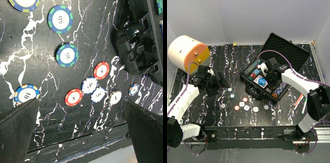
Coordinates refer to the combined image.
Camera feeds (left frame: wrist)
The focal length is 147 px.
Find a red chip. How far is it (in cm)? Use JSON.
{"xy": [73, 96], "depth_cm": 30.0}
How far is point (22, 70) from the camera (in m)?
0.222
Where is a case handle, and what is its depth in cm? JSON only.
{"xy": [127, 51], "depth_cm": 29.5}
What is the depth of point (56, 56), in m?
0.236
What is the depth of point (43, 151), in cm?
33.5
